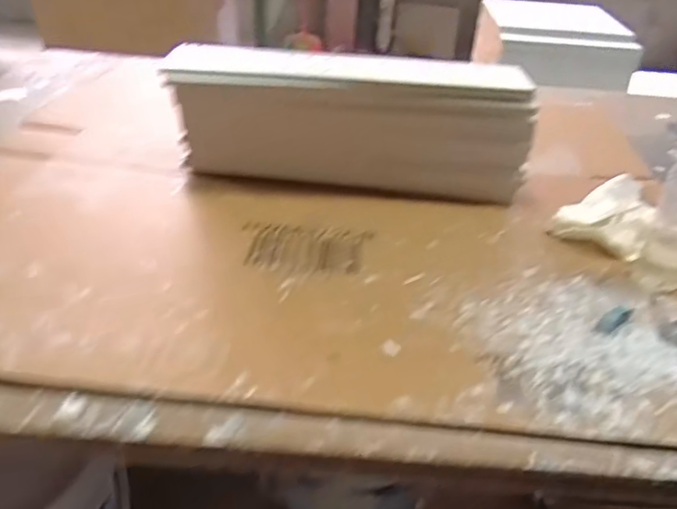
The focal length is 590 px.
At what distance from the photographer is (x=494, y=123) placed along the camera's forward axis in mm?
898

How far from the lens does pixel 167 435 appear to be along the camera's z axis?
564mm

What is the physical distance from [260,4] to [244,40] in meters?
0.100

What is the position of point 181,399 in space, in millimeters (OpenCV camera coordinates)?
(-157, 144, 586)

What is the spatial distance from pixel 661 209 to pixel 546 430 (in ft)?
1.404

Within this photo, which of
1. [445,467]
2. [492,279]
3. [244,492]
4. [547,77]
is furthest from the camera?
[547,77]

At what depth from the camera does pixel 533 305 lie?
0.754 meters

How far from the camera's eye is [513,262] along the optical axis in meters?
0.824

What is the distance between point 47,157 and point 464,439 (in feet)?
2.735

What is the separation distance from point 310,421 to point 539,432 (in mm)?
225

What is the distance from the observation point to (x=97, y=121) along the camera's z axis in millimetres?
1123

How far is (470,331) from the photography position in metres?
0.699

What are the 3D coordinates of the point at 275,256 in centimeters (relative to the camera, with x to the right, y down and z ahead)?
(-8.6, 0.3, 80.7)

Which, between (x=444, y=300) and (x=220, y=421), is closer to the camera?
(x=220, y=421)

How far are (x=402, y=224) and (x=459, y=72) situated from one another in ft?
0.855

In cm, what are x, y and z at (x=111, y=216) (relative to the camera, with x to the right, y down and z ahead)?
(-33.3, -5.5, 86.2)

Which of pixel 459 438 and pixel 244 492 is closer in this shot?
pixel 459 438

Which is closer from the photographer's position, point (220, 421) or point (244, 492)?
point (220, 421)

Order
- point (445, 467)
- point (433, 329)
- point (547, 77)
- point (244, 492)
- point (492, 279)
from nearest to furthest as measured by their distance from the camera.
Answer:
point (445, 467)
point (433, 329)
point (492, 279)
point (244, 492)
point (547, 77)

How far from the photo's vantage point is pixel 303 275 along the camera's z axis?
0.775 m

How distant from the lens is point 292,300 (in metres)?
0.730

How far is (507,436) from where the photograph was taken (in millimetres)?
577

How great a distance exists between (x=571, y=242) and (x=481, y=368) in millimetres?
328
